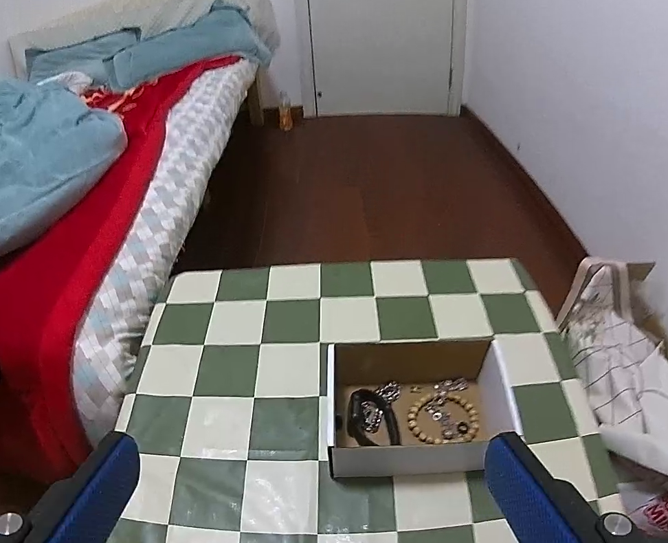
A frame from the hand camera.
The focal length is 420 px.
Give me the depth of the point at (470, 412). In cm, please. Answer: Close to 43.5 cm.
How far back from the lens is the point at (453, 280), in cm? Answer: Around 60.7 cm.
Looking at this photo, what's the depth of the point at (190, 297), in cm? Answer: I'd estimate 59.3 cm.
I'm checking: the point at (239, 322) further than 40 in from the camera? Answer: nope
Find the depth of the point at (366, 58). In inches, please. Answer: It's about 84.8 in away.
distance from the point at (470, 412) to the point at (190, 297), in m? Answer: Looks like 0.415 m.
